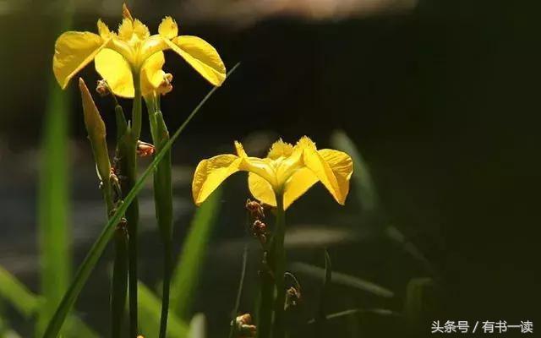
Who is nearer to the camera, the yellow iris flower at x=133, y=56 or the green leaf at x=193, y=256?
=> yellow iris flower
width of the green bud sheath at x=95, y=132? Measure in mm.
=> 8
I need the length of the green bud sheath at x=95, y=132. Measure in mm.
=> 50
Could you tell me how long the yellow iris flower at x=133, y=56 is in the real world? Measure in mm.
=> 83
